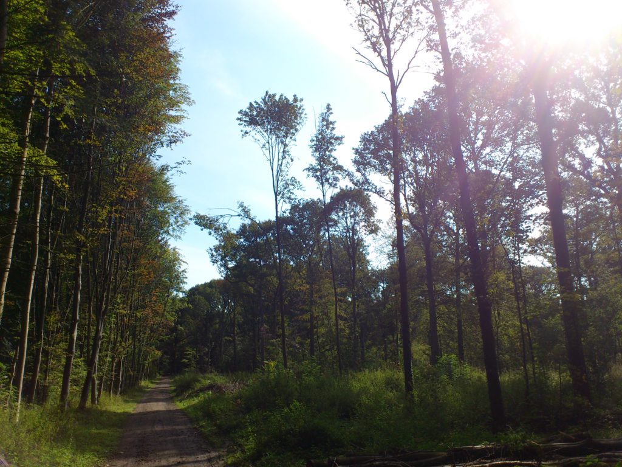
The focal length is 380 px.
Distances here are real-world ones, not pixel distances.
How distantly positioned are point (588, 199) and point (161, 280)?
3186 centimetres

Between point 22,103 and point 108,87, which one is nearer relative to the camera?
point 22,103

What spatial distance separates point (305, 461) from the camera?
26.2ft

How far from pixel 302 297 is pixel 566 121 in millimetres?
23791

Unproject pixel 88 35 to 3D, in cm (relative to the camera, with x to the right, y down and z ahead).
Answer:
(-579, -515, 992)

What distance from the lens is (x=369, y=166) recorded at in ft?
68.1

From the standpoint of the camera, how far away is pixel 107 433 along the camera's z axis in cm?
1290

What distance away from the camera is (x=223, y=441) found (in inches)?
442

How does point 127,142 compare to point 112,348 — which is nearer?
point 127,142

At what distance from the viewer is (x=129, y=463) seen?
9109 millimetres

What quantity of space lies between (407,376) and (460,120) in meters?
11.9

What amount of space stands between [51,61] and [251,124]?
15.9 m

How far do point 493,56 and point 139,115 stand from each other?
12466mm

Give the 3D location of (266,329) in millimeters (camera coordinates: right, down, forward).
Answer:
(-4874, 10445, 41562)

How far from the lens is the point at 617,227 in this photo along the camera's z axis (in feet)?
64.0

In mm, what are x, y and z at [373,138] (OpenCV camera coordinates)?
(3442, -5172, 20844)

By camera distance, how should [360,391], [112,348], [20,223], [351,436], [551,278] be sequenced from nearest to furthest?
[20,223] → [351,436] → [551,278] → [360,391] → [112,348]

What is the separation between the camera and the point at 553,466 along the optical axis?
18.1 ft

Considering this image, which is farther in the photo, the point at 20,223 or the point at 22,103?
the point at 22,103

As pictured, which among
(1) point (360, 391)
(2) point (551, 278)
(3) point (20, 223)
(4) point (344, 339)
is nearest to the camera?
(3) point (20, 223)

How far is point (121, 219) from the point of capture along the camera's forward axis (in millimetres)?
20000

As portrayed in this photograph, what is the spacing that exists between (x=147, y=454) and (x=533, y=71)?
15653 mm

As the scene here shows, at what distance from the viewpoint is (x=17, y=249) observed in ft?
39.8
